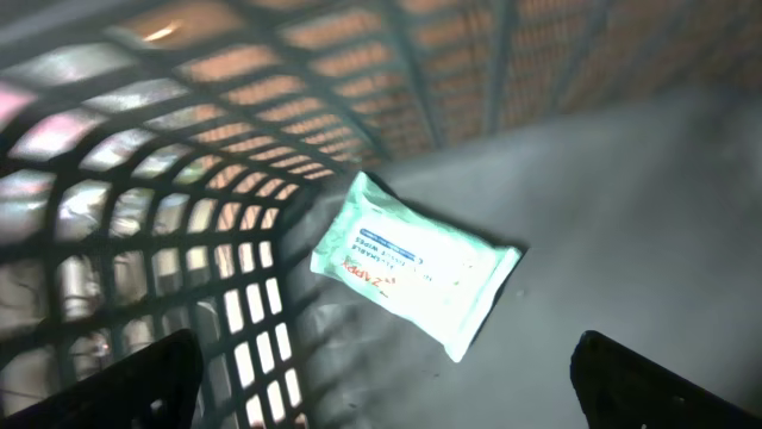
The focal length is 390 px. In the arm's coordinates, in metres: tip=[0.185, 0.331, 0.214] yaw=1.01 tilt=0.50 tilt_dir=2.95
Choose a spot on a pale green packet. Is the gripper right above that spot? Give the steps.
Pale green packet: pixel (424, 268)
Where the gripper would land: (431, 266)
Gap right in the image: about -0.005 m
Gap up in the image: about -0.002 m
Image right, in the arm's axes = (cos(yaw), sin(yaw)) = (cos(1.01), sin(1.01)) = (0.532, 0.847)
Image up, in the arm's axes = (-sin(yaw), cos(yaw)) = (-0.847, 0.532)
Move = gap right * image right + gap up * image up = -0.005 * (0.532, 0.847) + (-0.002) * (-0.847, 0.532) = (-0.001, -0.005) m
Goal = tip + move = (0.185, 0.331) + (-0.001, -0.005) = (0.184, 0.326) m
Distance to move = sqrt((-0.001)^2 + (-0.005)^2) = 0.005 m
Lined up (within 0.02 m)? 0.005 < 0.02, so yes
